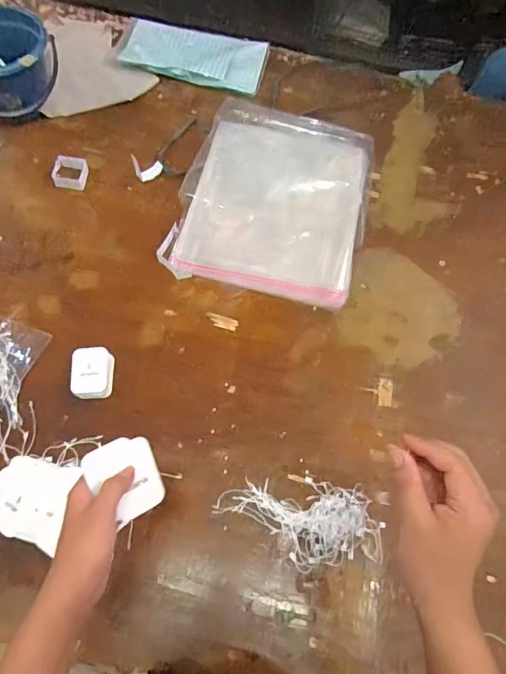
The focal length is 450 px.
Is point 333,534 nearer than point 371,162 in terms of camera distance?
Yes

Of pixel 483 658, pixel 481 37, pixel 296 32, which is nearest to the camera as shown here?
pixel 483 658

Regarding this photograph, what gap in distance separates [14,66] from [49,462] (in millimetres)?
675

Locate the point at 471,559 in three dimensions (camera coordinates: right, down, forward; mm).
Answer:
(155, 157, 320)

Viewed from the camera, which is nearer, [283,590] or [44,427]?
[283,590]

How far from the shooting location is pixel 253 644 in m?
0.55

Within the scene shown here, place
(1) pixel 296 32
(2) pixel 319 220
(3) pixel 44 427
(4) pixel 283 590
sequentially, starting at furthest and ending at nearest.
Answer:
1. (1) pixel 296 32
2. (2) pixel 319 220
3. (3) pixel 44 427
4. (4) pixel 283 590

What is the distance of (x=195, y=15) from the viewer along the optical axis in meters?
2.05

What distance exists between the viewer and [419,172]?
2.932 feet

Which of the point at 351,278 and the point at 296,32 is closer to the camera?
the point at 351,278

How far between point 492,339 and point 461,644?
0.56m

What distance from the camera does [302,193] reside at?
2.759 ft

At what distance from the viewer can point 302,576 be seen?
0.59 meters

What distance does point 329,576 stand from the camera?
58.8 centimetres

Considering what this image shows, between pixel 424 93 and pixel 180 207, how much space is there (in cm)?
63.2

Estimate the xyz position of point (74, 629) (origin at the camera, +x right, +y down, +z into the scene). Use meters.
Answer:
(-0.145, 0.237, 0.366)

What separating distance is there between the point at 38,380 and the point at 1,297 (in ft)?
0.53

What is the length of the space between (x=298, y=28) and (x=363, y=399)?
1898 mm

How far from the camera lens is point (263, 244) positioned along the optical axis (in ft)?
2.66

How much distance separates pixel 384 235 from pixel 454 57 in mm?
1313

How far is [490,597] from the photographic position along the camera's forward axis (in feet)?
1.94

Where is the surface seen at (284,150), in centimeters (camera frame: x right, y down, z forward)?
(6.2, -36.4, 88.5)

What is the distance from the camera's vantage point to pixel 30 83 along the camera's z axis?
845 mm
